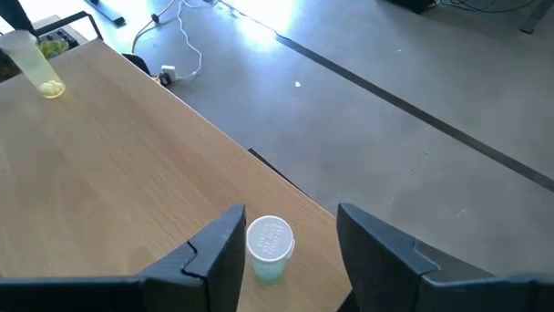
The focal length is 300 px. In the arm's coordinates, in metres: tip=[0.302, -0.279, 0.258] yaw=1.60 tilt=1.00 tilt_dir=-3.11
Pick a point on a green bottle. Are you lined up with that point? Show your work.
Green bottle: at (269, 246)
Going straight down, the gripper lands at: (283, 292)
Error right in the picture ≈ -0.010 m
Error up in the picture ≈ 0.008 m
Picture right, in the arm's axes = (cos(yaw), sin(yaw)) = (cos(1.60), sin(1.60)) = (-0.029, 1.000)
Picture up, in the arm's axes = (-sin(yaw), cos(yaw)) = (-1.000, -0.029)
Move = error right × picture right + error up × picture up = -0.010 × (-0.029, 1.000) + 0.008 × (-1.000, -0.029) = (-0.008, -0.010) m
New position = tip + move = (0.302, -0.279) + (-0.008, -0.010) = (0.294, -0.289) m
Length of the move = √((-0.008)² + (-0.010)²) = 0.013 m
Lined up (within 0.02 m)? 0.013 < 0.02, so yes
